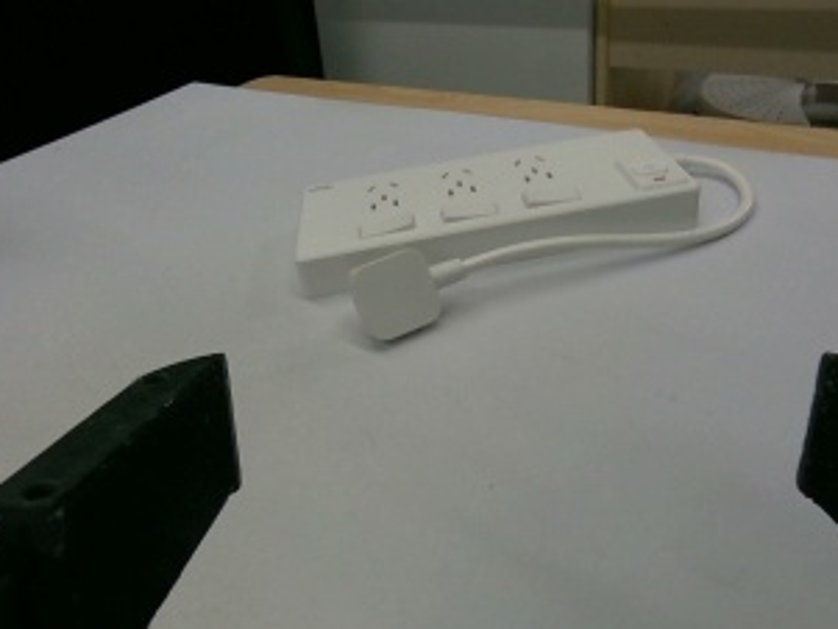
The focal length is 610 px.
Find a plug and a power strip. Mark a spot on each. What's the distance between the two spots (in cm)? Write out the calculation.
Plug: at (399, 282), depth ≈ 27.3 cm
Power strip: at (599, 185), depth ≈ 32.6 cm
Offset across the image ≈ 11.7 cm
Depth offset = 32.6 - 27.3 = 5.3 cm
Total distance = √(offset across the image² + depth offset²) = √(11.7² + 5.3²) = 12.8 cm
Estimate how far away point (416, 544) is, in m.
0.199
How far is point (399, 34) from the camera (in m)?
1.716
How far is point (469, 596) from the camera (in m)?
0.183
